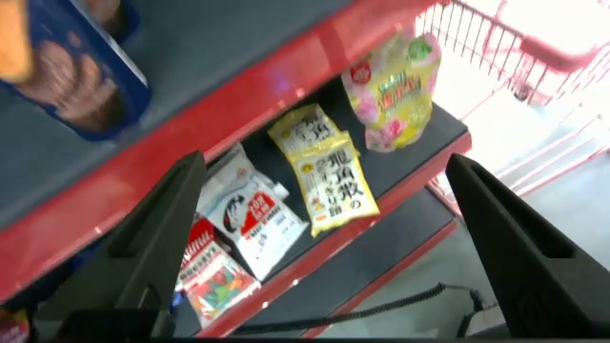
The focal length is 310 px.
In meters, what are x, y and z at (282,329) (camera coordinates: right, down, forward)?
(-0.063, 0.432, 0.909)

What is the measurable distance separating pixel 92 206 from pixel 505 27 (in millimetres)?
571

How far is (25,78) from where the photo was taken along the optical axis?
0.576 ft

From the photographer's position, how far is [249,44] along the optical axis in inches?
9.54

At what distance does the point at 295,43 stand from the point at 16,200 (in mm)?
231

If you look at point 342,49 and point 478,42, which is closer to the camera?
point 342,49

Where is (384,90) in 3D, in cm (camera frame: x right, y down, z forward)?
(13.7, -15.2, 54.1)

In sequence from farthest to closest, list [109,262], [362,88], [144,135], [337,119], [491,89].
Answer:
[491,89], [337,119], [362,88], [144,135], [109,262]

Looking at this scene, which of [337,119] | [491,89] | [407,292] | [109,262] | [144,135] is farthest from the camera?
[491,89]

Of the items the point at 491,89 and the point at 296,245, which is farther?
the point at 491,89

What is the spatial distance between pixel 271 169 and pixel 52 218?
0.48 metres

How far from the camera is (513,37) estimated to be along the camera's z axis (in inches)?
18.57

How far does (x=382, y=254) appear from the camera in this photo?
946mm

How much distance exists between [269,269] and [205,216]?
0.16 m

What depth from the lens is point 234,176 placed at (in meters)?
0.64

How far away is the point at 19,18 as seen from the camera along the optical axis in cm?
15.7

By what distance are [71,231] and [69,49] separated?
13.1cm

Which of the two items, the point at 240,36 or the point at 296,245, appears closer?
the point at 240,36

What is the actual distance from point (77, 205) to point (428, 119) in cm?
59.5

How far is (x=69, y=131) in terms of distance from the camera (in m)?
0.25

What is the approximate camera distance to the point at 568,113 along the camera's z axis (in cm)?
110.8

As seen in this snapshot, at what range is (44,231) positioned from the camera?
225 mm

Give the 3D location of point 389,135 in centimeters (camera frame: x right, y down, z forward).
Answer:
(16.2, -8.2, 60.6)
